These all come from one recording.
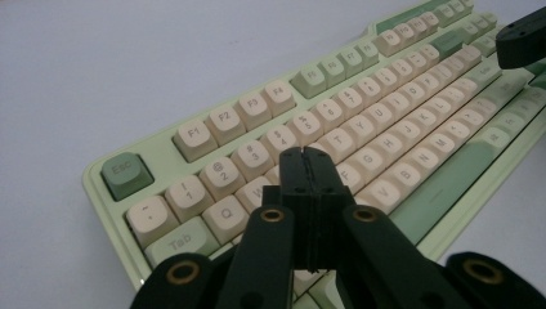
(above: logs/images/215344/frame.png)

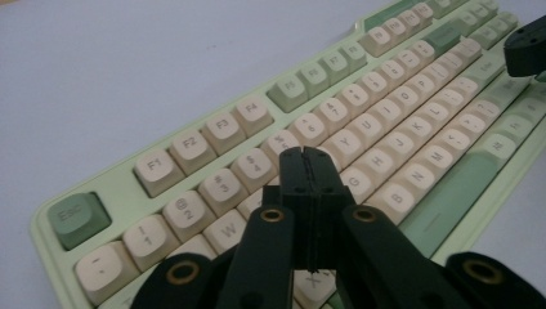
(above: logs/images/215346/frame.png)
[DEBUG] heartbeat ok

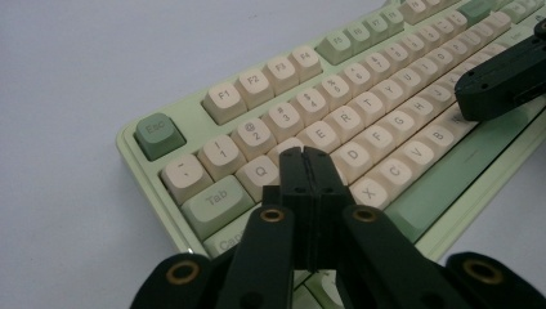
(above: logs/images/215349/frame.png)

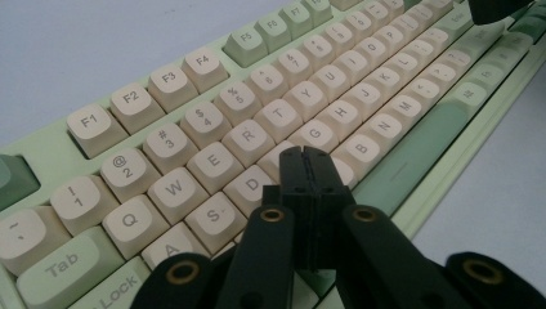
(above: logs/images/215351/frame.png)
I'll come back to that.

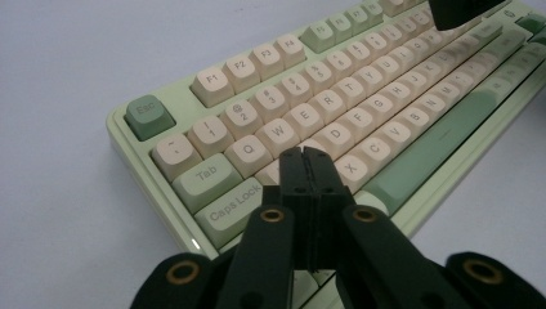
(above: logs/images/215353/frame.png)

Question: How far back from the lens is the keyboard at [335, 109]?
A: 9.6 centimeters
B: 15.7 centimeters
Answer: B

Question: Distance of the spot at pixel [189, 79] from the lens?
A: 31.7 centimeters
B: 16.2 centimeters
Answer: B

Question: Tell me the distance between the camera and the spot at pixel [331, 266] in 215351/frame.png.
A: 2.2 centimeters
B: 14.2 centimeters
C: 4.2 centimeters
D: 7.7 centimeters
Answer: D

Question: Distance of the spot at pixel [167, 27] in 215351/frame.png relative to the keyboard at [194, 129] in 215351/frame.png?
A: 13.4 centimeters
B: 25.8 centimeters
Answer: A

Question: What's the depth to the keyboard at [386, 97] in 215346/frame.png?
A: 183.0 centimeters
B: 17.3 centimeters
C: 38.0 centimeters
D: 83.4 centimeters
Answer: B

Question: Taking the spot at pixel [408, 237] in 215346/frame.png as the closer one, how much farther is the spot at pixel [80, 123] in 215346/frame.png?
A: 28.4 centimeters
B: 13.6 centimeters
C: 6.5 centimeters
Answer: C

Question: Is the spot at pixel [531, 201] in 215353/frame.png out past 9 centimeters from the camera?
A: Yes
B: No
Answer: A

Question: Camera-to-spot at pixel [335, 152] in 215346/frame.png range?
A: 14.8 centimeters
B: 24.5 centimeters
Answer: A

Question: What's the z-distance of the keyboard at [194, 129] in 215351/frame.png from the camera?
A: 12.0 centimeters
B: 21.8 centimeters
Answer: A

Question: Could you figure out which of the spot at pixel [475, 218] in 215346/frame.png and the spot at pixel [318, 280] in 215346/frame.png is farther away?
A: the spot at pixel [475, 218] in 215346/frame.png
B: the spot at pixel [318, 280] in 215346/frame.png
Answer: A

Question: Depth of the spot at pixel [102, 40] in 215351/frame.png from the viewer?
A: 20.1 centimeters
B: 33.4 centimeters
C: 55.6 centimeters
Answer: A

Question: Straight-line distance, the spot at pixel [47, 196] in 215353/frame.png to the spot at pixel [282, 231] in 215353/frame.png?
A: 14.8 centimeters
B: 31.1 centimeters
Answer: A

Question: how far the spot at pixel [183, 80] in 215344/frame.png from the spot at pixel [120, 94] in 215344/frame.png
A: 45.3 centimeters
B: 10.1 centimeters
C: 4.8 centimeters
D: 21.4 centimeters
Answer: C

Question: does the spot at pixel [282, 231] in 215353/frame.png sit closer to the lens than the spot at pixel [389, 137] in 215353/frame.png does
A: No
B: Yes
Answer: B

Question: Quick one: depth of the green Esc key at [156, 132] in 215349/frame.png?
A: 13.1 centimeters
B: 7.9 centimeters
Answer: A

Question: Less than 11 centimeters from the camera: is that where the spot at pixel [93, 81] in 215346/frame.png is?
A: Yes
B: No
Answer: B

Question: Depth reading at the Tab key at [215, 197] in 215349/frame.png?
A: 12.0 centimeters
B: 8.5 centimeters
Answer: A

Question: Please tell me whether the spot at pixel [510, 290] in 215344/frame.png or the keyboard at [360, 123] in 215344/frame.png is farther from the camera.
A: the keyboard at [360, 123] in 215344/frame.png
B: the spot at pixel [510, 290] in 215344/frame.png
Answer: A

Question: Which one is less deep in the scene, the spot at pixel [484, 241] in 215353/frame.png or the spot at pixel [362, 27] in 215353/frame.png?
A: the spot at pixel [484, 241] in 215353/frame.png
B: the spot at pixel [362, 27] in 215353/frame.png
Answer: A

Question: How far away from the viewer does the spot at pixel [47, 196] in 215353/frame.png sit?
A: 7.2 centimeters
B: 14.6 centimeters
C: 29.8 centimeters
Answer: B

